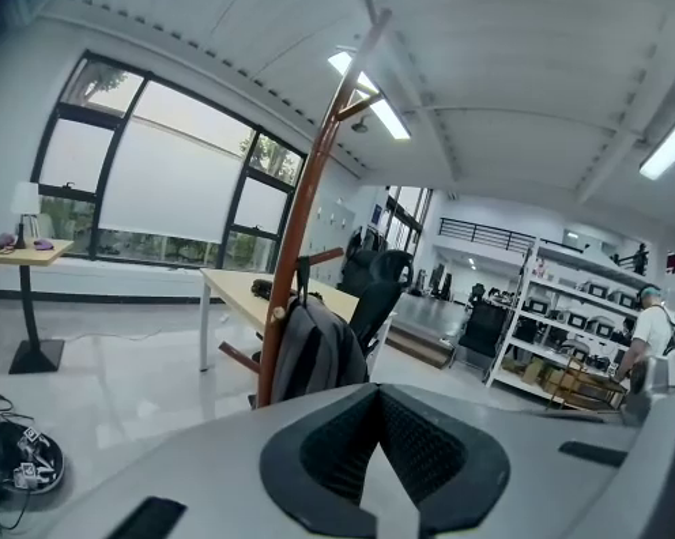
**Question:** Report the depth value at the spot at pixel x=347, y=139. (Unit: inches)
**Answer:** That's 119.0 inches.

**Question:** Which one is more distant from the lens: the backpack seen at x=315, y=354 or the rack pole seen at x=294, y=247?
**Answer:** The farther one is the rack pole.

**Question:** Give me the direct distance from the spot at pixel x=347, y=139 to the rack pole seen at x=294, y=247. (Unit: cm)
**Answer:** Around 337.4 centimetres, point to point.

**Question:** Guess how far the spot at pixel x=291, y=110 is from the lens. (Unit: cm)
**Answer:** About 252.2 centimetres.

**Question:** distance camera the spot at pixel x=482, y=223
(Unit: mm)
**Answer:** The camera is 3601 millimetres from the spot at pixel x=482, y=223.

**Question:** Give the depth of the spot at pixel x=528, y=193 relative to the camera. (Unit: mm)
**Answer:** I'd say 2052 millimetres.

